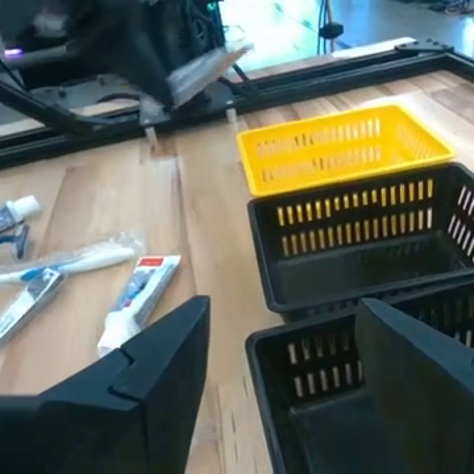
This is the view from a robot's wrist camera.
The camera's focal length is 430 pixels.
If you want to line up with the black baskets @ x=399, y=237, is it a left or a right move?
The black baskets @ x=399, y=237 lies to the gripper's right.

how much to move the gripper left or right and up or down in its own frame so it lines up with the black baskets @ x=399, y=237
Aligning the claw with the black baskets @ x=399, y=237 in the end effector's frame takes 101mm right and 56mm down.

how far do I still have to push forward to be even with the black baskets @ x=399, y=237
Projected onto the approach axis, the distance from the fingertips to the black baskets @ x=399, y=237 comes to 208mm.

